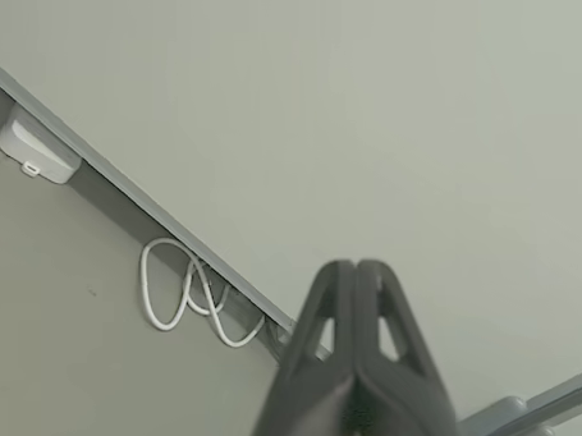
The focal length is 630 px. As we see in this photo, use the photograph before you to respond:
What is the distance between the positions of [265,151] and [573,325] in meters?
0.475

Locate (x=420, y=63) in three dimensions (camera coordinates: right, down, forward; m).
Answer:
(0.142, -0.168, 0.671)

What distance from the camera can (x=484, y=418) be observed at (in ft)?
3.027

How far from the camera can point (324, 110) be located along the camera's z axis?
0.719 m

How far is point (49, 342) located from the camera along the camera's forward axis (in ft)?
2.258

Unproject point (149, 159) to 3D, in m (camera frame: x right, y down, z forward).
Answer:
(-0.169, -0.071, 0.791)

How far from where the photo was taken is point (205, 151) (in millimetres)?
774

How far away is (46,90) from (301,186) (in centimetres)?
31.4

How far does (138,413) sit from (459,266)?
425 mm

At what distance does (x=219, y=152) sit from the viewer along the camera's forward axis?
30.36 inches

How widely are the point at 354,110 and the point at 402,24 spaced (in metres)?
0.109

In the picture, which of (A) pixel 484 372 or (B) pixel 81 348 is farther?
(A) pixel 484 372

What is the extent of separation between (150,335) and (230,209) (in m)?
0.185

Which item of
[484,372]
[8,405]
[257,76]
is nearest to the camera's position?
[8,405]

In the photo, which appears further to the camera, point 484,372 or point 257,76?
point 484,372

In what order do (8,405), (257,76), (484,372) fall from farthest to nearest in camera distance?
(484,372)
(257,76)
(8,405)

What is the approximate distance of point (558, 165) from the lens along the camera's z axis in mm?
701

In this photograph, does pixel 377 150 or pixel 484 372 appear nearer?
pixel 377 150

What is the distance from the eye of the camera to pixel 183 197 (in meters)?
0.812

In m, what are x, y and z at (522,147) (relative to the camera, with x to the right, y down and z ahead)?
(0.268, -0.082, 0.697)

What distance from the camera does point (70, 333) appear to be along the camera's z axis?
71.7cm

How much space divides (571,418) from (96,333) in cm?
68.8

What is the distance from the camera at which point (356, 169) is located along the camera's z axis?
0.749 meters
